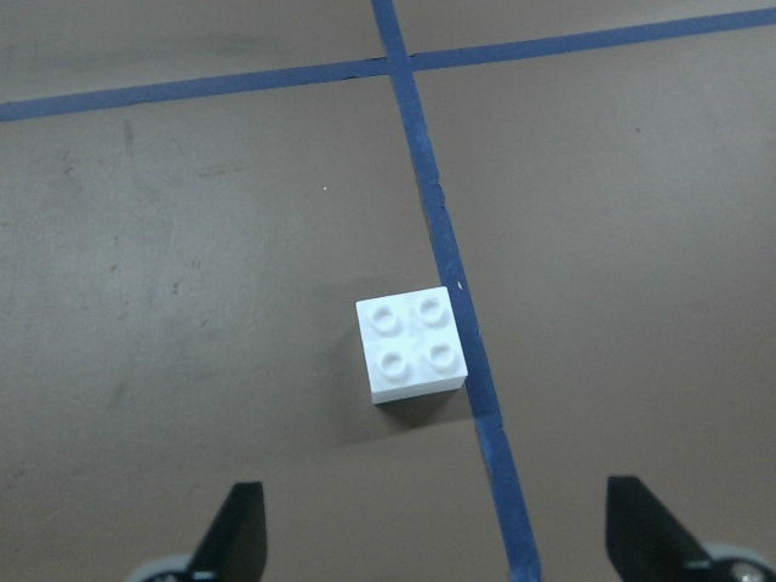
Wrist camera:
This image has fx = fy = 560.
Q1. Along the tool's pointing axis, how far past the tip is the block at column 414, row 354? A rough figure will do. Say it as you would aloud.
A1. Three centimetres

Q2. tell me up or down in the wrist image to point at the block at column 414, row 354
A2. Up

